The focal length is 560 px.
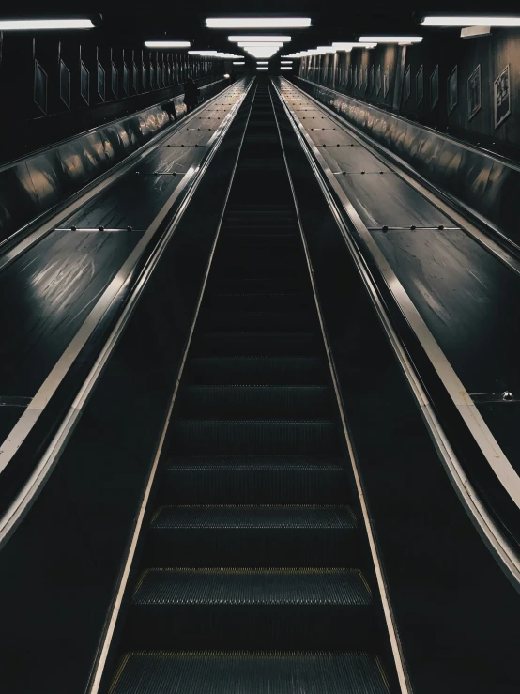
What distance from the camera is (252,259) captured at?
5883mm

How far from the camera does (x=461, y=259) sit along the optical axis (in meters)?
3.95

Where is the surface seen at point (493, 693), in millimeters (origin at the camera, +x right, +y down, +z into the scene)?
(612, 908, 1465)

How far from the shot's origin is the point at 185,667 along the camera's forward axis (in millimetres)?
2219

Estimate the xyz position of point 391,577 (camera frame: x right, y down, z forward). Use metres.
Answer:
(0.53, 0.92, 2.24)

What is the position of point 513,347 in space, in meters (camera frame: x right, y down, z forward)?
(1.22, 0.00, 2.69)

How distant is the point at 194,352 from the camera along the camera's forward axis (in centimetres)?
417

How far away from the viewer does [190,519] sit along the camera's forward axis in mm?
2736

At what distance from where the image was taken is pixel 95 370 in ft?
7.66

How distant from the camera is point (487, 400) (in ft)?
7.21

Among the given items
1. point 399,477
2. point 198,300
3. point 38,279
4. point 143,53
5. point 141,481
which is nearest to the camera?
point 399,477

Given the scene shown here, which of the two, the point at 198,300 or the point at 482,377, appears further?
the point at 198,300

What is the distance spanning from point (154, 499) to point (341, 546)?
3.16 ft

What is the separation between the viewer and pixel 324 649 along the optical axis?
7.66 ft

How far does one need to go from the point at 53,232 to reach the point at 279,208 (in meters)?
3.66

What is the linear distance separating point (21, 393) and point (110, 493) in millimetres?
542

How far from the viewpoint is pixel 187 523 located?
2.69 metres

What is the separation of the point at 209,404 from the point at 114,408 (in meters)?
1.21

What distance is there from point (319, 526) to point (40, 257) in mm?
2754

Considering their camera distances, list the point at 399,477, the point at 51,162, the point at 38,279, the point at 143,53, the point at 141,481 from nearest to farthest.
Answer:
the point at 399,477
the point at 141,481
the point at 38,279
the point at 51,162
the point at 143,53

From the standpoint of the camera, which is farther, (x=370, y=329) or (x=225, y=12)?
(x=225, y=12)

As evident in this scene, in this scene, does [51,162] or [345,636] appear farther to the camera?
[51,162]

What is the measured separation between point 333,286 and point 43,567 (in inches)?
119
